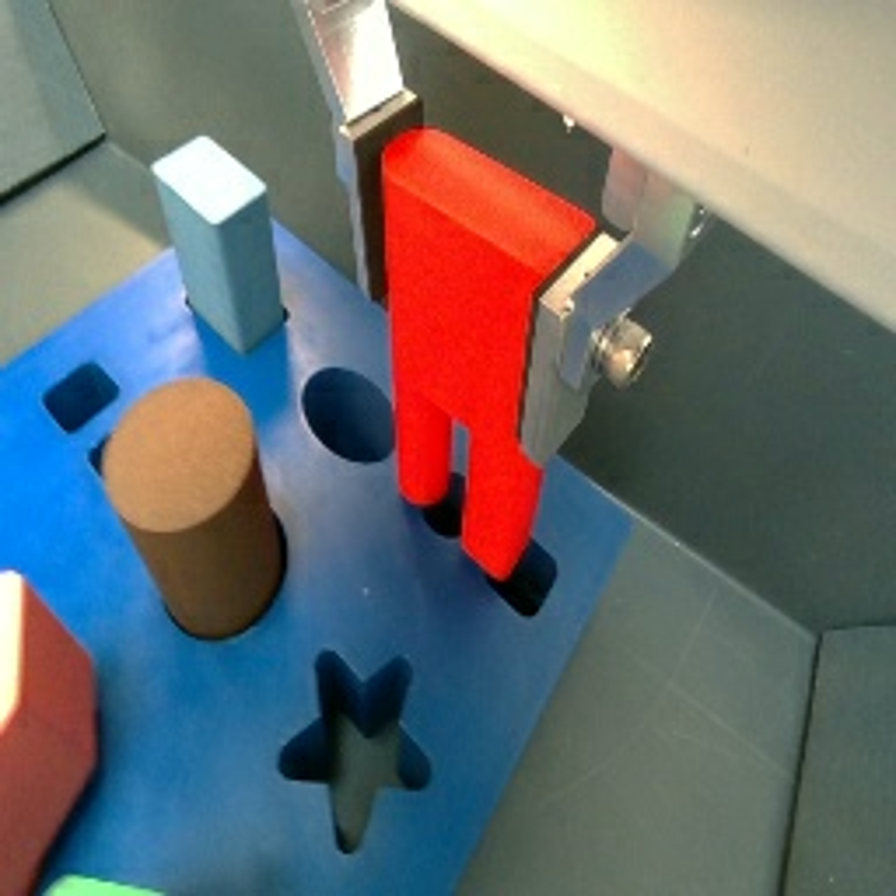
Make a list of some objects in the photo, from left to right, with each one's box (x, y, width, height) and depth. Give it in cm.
1. blue shape sorting board: [0, 228, 630, 668], 15.7 cm
2. brown cylinder: [102, 378, 182, 259], 14.9 cm
3. light blue rectangular block: [154, 136, 130, 218], 19.9 cm

